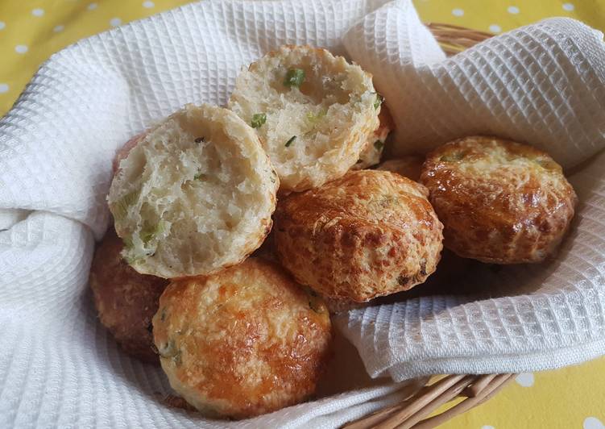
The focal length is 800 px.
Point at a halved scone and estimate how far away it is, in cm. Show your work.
Pixel: (193, 193)
Opposite edges: (137, 269), (245, 124)
Span in pixels = √((245 - 137)² + (269 - 124)²) = 181 px
Actual span ≈ 6.2 cm
Distance = focal length × actual span / span in pixels = 800 × 6.2 / 181 = 27.4 cm
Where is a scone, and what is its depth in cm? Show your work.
Pixel: (242, 340)
Opposite edges: (155, 335), (329, 345)
Span in pixels = √((329 - 155)² + (345 - 335)²) = 174 px
Actual span ≈ 6.2 cm
Distance = focal length × actual span / span in pixels = 800 × 6.2 / 174 = 28.5 cm
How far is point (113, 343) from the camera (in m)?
0.315
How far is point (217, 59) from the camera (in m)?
0.347
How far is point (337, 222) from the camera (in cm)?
27.9
